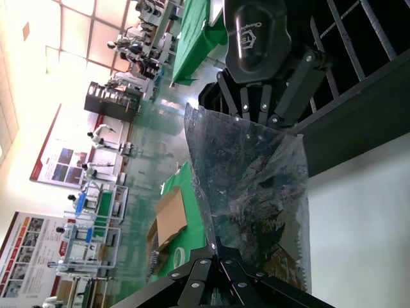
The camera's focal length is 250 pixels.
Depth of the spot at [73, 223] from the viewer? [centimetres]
602 centimetres or so.
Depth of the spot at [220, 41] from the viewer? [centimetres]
163 centimetres or so.
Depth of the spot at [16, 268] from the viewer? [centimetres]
611 centimetres or so.
